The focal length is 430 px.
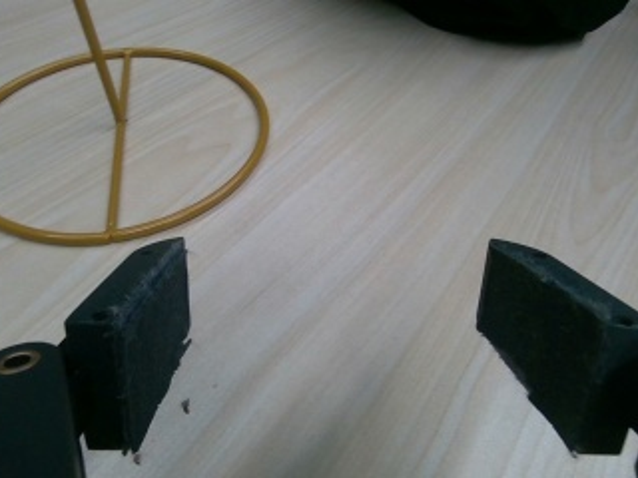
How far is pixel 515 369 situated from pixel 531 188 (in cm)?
16.3

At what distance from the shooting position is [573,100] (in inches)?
11.16

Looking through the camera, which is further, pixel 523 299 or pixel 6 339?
pixel 6 339

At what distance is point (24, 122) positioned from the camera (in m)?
0.228

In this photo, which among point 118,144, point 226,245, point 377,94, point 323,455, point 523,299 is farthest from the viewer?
point 377,94

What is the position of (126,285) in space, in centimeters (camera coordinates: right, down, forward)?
(-3.4, 0.8, 7.6)

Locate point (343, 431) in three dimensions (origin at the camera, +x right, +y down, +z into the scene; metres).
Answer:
(0.008, 0.064, 0.145)

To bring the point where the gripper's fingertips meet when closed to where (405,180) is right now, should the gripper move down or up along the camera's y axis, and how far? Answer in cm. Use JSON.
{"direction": "up", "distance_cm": 3.8}

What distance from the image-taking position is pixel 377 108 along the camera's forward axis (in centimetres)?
26.1

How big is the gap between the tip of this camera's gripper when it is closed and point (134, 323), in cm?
5.6

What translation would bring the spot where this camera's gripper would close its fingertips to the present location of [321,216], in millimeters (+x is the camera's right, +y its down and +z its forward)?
(-3, -18, 91)

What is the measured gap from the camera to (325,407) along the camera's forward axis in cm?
14.9

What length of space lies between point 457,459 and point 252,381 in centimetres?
7.3

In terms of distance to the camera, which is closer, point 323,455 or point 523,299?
point 523,299

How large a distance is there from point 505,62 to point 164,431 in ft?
1.013

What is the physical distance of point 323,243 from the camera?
0.195m

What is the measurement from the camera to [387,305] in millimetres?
177

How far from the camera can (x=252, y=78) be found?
27.1 centimetres

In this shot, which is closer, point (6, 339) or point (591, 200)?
point (6, 339)

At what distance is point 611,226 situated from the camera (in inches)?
8.47

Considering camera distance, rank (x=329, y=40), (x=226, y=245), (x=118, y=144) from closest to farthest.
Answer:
1. (x=226, y=245)
2. (x=118, y=144)
3. (x=329, y=40)

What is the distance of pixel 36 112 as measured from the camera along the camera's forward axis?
0.235 meters

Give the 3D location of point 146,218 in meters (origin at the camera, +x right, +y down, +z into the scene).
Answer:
(-0.080, -0.010, 0.196)

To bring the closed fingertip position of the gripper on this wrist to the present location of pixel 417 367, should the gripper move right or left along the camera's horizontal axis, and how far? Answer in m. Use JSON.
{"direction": "right", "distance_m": 0.032}

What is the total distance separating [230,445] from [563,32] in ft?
1.192

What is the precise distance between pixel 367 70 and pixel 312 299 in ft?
0.585

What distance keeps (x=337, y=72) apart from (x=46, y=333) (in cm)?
22.3
